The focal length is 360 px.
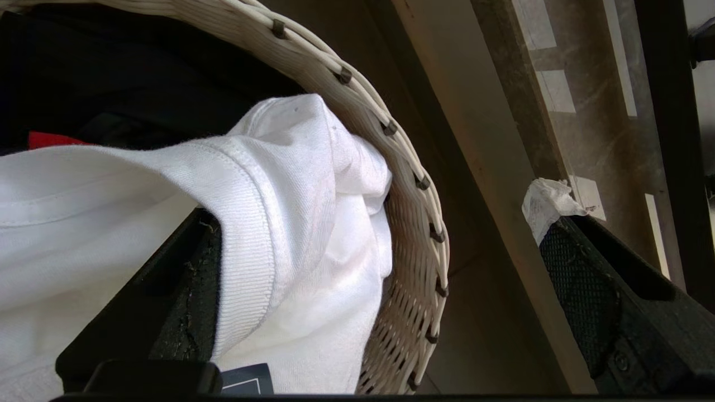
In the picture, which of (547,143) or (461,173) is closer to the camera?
(547,143)

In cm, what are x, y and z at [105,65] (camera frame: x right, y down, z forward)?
(-12.7, -6.9, 17.9)

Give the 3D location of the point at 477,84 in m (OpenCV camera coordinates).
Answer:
(0.128, -0.131, 0.396)

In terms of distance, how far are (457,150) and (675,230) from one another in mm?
268

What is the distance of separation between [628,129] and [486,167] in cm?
17.9

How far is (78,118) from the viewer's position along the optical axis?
6.94 inches

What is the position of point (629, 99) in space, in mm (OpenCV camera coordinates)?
(247, -96, 330)

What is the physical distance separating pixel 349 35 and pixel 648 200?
0.407m

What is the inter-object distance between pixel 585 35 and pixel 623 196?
0.561 feet

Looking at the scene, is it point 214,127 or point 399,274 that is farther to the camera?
point 399,274

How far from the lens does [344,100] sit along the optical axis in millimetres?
204

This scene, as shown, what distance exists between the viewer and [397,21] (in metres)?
0.458

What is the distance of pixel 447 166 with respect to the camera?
1.935 feet

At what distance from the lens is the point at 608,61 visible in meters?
0.311

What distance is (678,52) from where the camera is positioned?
277 mm

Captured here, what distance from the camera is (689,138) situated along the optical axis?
1.021ft

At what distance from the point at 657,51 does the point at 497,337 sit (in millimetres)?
608

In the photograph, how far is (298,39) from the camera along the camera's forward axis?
17.1cm

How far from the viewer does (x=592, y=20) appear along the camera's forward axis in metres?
0.294

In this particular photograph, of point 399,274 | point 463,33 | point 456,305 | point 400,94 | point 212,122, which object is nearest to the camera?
point 212,122

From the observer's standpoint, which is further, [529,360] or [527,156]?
[529,360]

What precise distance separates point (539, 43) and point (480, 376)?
0.694 metres

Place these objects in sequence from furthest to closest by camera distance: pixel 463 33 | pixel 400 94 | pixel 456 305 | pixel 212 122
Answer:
pixel 456 305 > pixel 400 94 > pixel 463 33 > pixel 212 122
